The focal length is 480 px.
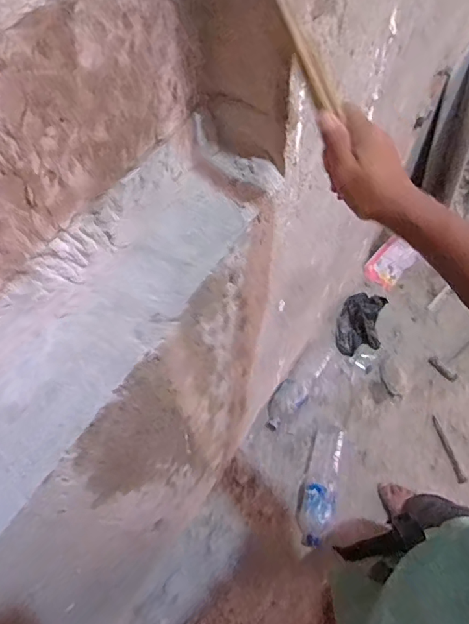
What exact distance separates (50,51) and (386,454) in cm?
130.4

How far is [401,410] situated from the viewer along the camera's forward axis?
1.414m

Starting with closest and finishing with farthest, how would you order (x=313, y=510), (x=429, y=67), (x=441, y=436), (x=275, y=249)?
(x=275, y=249) < (x=429, y=67) < (x=313, y=510) < (x=441, y=436)

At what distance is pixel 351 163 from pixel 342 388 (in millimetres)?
1075

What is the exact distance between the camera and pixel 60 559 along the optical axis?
596mm

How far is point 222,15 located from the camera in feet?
1.626

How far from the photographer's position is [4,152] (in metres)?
0.386

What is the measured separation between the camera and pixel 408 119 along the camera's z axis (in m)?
1.188

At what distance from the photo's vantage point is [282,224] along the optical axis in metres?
0.713

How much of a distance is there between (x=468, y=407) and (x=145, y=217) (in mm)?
1236

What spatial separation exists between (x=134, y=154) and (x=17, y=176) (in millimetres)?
148

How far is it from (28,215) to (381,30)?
549mm

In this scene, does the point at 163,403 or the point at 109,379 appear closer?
the point at 109,379

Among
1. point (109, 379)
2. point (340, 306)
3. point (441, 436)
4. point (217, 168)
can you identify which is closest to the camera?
point (109, 379)

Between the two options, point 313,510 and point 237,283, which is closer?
point 237,283

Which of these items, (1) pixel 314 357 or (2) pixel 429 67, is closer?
(2) pixel 429 67

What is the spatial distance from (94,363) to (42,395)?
6.1 cm

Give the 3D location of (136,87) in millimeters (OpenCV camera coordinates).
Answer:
(-98, -224, 474)

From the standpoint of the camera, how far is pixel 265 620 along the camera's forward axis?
3.859ft

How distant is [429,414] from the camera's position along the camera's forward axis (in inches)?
55.49

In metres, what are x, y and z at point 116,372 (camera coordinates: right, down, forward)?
(-0.126, 0.064, 0.509)

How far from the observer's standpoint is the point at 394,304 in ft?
5.186

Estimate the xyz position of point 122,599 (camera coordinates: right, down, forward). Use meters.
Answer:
(-0.271, 0.695, 1.147)
